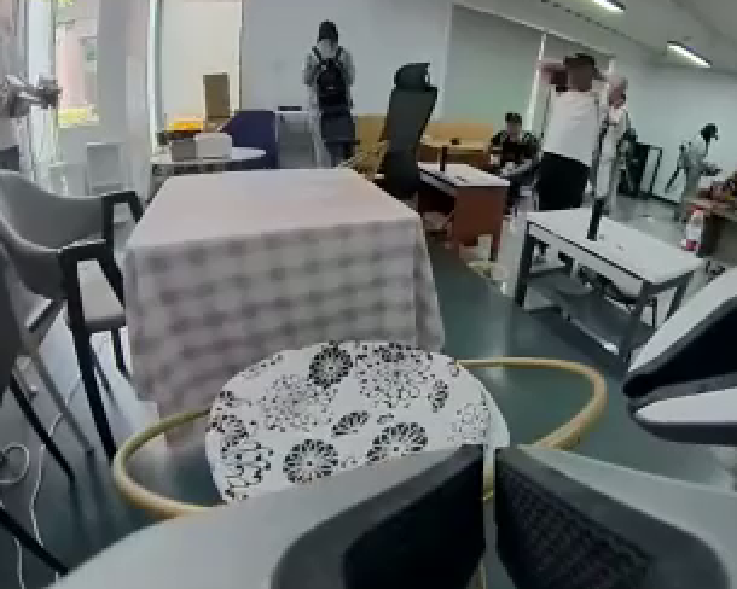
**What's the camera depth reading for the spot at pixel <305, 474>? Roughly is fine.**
approximately 50 cm

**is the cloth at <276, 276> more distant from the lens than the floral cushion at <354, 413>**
yes

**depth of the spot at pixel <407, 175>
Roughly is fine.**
approximately 214 cm

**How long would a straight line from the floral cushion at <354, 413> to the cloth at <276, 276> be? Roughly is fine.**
approximately 35 cm

